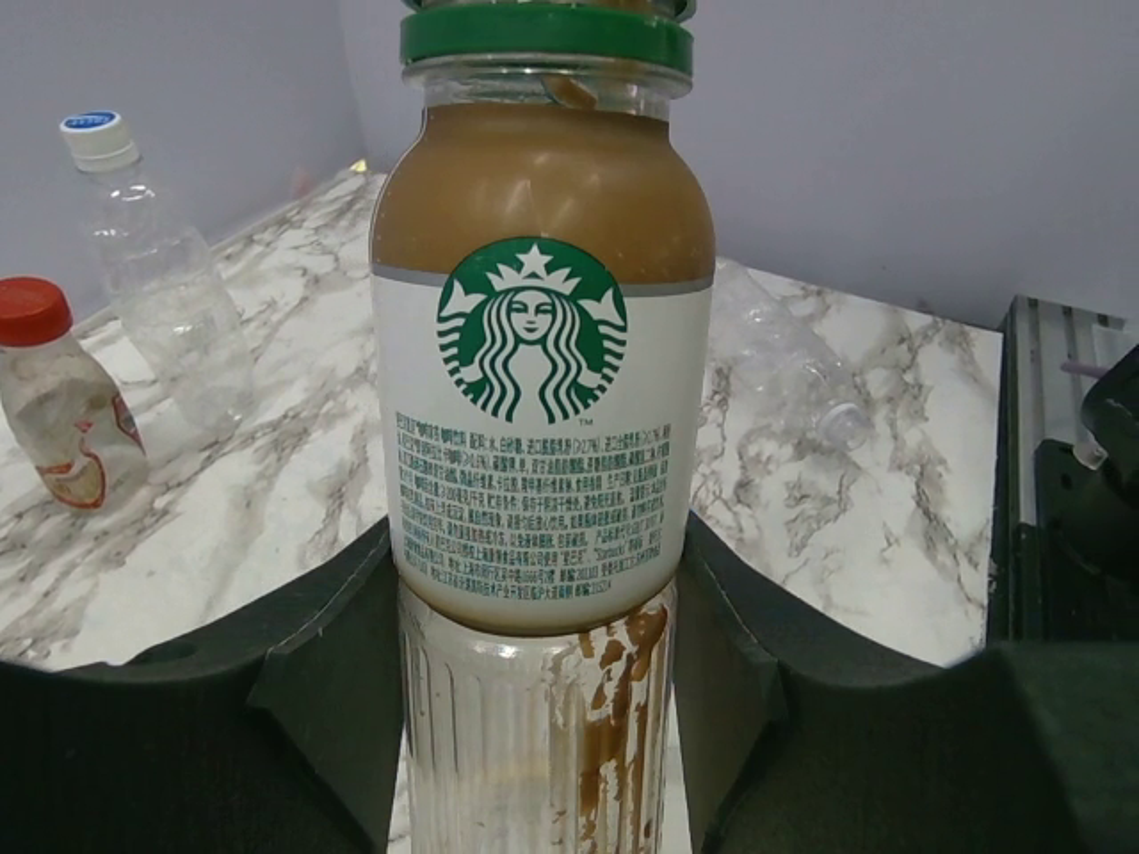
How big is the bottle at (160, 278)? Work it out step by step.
Real span ≈ 21.7 cm
Opposite edges: (86, 113), (229, 431)
Span in the image = √((229 − 86)² + (431 − 113)²) = 349 px
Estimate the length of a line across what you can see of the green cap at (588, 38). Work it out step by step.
Real span ≈ 3.8 cm
Opposite edges: (402, 30), (692, 43)
Span in the image = √((692 − 402)² + (43 − 30)²) = 290 px
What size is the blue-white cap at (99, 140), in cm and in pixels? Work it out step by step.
Real span ≈ 3.1 cm
Opposite edges: (71, 152), (129, 128)
Span in the image = √((129 − 71)² + (152 − 128)²) = 63 px
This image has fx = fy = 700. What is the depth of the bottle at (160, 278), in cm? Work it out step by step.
Depth = focal length × real span / span in the image = 700 × 21.7 / 349 = 43.5 cm
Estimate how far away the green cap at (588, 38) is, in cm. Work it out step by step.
Depth = focal length × real span / span in the image = 700 × 3.8 / 290 = 9.2 cm
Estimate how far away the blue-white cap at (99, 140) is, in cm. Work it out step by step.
Depth = focal length × real span / span in the image = 700 × 3.1 / 63 = 34.4 cm
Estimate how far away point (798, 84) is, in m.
0.62
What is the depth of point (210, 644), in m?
0.08
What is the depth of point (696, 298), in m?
0.10
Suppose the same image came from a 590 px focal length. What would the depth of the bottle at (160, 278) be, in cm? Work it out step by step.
Depth = focal length × real span / span in the image = 590 × 21.7 / 349 = 36.7 cm
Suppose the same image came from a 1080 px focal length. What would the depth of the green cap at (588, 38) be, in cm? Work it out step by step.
Depth = focal length × real span / span in the image = 1080 × 3.8 / 290 = 14.2 cm
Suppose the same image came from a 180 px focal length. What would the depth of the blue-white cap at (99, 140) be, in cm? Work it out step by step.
Depth = focal length × real span / span in the image = 180 × 3.1 / 63 = 8.9 cm
